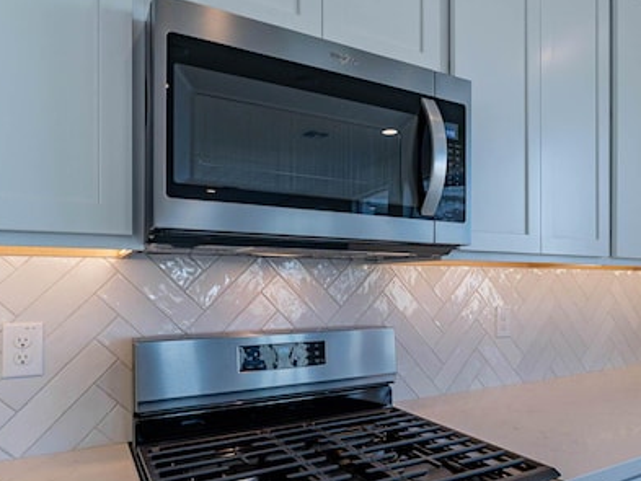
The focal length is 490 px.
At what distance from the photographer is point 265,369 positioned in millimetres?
1217

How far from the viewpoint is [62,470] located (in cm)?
98

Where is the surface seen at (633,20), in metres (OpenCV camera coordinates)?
(1.08, -0.75, 1.78)

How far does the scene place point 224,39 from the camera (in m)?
0.95

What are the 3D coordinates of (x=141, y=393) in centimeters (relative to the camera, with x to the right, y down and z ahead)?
(-40, 34, 108)

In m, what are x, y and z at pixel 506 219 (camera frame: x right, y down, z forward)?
(0.52, -0.06, 1.41)

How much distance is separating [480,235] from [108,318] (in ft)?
3.19

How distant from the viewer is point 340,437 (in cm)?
115

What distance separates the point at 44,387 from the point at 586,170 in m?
1.66

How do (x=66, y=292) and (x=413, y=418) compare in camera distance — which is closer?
(x=66, y=292)

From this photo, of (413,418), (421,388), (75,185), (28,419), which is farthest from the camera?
(421,388)

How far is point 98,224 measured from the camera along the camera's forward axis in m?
0.89

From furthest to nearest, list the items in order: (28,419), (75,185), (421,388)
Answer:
(421,388) > (28,419) > (75,185)

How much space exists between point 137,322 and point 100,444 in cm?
29

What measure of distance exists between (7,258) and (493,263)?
1.35m

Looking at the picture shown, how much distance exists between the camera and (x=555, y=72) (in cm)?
156

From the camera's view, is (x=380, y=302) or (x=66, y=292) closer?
(x=66, y=292)

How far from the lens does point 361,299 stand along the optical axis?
58.3 inches

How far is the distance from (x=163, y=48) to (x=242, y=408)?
0.81m

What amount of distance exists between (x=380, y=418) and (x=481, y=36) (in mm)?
1070

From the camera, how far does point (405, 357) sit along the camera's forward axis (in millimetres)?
1545

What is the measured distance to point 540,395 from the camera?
165 cm

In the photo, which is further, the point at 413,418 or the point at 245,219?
the point at 413,418
